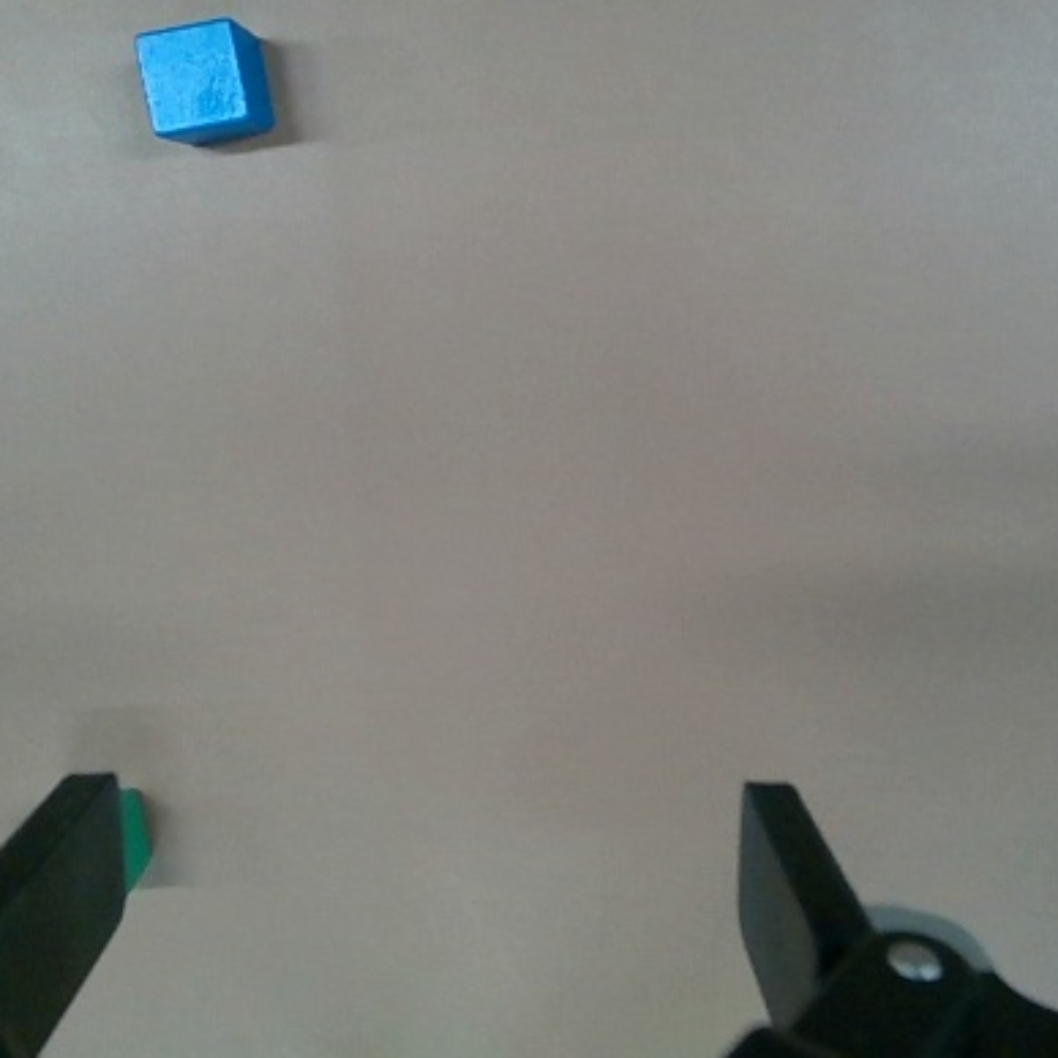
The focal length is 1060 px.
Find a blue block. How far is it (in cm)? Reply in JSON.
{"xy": [205, 77], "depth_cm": 50.5}
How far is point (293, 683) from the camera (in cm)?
61.4
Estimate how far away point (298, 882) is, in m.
0.64
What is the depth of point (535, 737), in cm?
61.5
